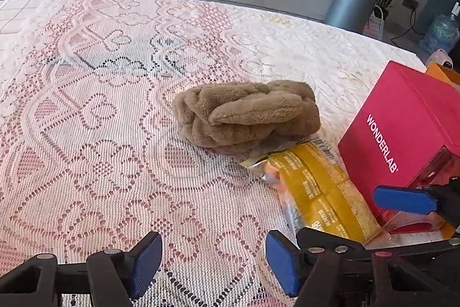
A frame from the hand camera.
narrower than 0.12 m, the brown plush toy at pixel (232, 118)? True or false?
True
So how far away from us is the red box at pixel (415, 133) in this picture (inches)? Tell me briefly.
The camera is separated from the red box at pixel (415, 133) by 8.2 in.
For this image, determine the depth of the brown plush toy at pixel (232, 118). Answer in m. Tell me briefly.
The brown plush toy at pixel (232, 118) is at a depth of 0.227 m.
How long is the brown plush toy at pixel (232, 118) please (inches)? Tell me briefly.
The longest visible dimension of the brown plush toy at pixel (232, 118) is 4.8 in.
